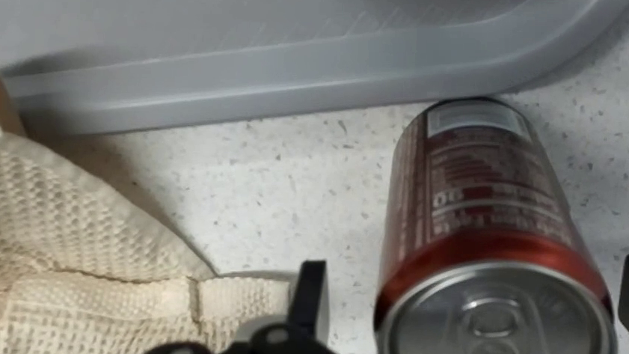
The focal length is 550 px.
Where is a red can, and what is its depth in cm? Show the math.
Position in the image: (495, 319)
Edge pixels: (381, 263), (582, 239)
Apparent size = √((582 - 381)² + (263 - 239)²) = 202 px
Actual size ≈ 5.0 cm
Distance from the camera = focal length × actual size / apparent size = 550 × 5.0 / 202 = 13.6 cm
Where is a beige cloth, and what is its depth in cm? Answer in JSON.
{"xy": [46, 282], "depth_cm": 23.5}
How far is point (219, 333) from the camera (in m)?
0.237
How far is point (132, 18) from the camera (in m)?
0.193
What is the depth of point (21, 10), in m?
0.194
